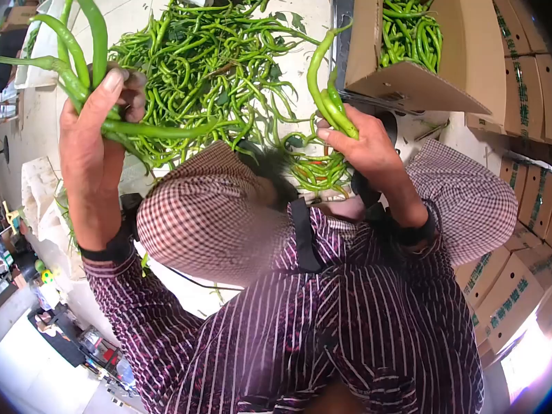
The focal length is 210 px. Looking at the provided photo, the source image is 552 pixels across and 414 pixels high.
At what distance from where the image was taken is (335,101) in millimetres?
235

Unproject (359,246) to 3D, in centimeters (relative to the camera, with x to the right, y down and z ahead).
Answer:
(14.4, 7.0, 34.2)

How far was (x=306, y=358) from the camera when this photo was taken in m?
0.168

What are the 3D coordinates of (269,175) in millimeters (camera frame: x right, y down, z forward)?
(-19, -97, 644)

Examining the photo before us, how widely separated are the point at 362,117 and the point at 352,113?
0.053ft

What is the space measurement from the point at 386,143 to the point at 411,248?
6.30 inches

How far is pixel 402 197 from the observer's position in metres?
0.222

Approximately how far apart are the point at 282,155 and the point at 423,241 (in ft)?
1.536

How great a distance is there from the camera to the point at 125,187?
1.827 feet

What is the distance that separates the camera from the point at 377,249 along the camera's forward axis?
344 millimetres

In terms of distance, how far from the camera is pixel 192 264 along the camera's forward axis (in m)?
0.226

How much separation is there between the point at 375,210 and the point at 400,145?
42.3cm

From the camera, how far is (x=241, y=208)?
0.291 meters

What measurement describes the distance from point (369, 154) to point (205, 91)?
0.551m

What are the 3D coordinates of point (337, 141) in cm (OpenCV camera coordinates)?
(7.6, -8.0, 24.6)

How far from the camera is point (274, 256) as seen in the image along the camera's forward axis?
35.2 centimetres

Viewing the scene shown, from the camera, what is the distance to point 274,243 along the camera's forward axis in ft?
1.204
